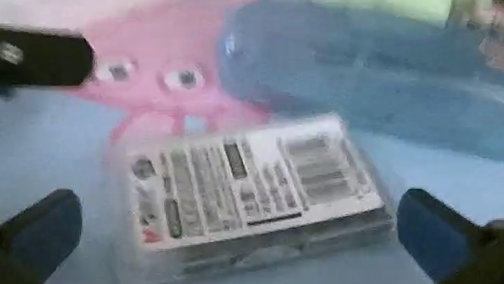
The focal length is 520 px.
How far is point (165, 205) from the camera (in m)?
0.146
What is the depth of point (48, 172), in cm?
15.9
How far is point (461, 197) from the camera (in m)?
0.159
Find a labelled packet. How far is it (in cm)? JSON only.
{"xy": [248, 197], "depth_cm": 14.9}
